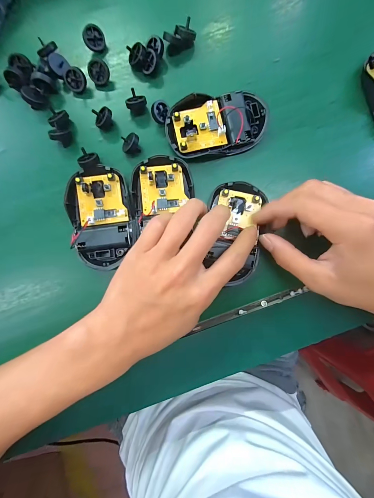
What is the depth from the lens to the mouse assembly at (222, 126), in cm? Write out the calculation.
Edge pixels: (165, 129), (267, 120)
Actual size parallel to the image plane ≈ 9.9 cm
Size in the image = √((267 - 165)² + (129 - 120)²) = 102 px
Focal length ≈ 230 px
Depth = focal length × actual size / size in the image = 230 × 9.9 / 102 = 22.3 cm
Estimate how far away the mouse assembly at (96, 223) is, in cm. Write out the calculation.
Edge pixels: (98, 164), (114, 269)
Actual size parallel to the image plane ≈ 10.3 cm
Size in the image = √((114 - 98)² + (269 - 164)²) = 106 px
Depth = focal length × actual size / size in the image = 230 × 10.3 / 106 = 22.3 cm
